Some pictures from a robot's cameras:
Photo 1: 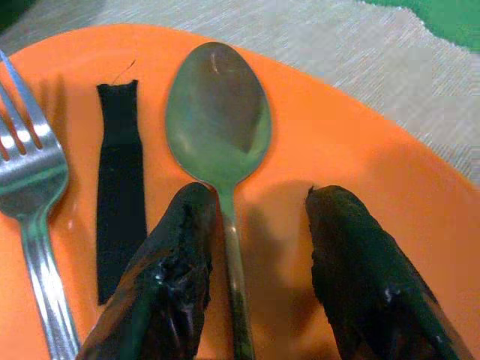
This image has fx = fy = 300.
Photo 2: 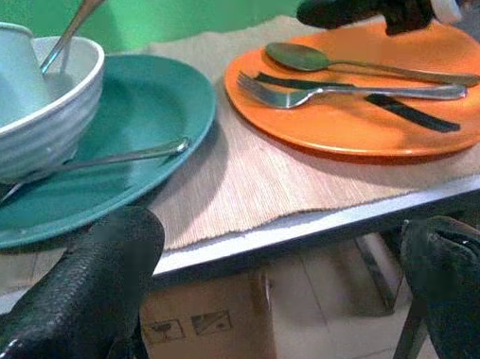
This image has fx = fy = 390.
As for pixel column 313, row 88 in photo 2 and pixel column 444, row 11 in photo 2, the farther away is pixel column 313, row 88 in photo 2.
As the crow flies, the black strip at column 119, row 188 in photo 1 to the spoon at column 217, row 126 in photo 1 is four centimetres.
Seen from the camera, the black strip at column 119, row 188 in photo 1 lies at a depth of eleven centimetres.
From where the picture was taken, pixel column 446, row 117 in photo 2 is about twenty-seven centimetres away.
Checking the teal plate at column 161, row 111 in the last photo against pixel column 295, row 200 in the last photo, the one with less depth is pixel column 295, row 200 in the last photo.
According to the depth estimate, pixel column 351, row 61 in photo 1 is fourteen centimetres from the camera.
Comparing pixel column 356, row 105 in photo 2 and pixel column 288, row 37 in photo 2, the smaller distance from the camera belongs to pixel column 356, row 105 in photo 2.
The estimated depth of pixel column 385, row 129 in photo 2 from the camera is twenty-seven centimetres.
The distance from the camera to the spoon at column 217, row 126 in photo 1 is twelve centimetres.
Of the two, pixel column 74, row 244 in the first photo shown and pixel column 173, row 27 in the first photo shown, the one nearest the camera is pixel column 74, row 244 in the first photo shown.
